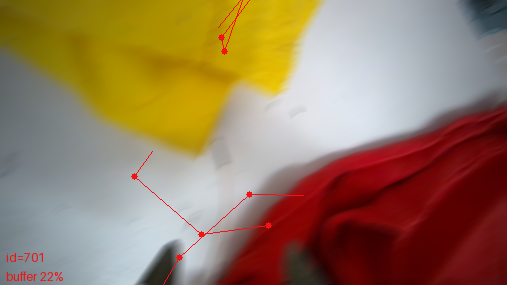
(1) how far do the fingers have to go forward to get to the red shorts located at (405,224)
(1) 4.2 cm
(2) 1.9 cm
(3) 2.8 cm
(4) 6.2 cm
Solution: 4
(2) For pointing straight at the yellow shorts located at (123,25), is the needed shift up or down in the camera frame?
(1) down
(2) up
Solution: 2
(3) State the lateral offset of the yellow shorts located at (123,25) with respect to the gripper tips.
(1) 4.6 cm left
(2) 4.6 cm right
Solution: 1
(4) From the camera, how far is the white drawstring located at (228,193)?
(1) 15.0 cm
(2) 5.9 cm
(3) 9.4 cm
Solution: 1
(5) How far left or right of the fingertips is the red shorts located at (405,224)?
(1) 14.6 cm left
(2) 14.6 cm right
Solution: 2
